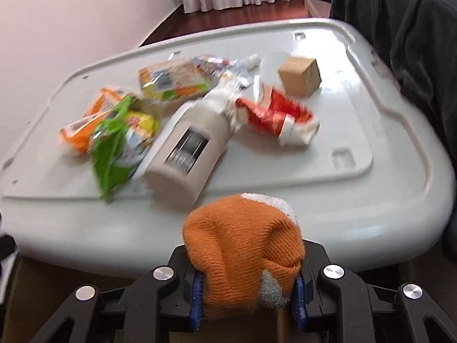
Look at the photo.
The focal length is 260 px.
The side of the image the pouch must move toward to reach the wooden block near (301, 74) is the right.
Moving the pouch over to the red wrapper requires a horizontal shift in the frame to the right.
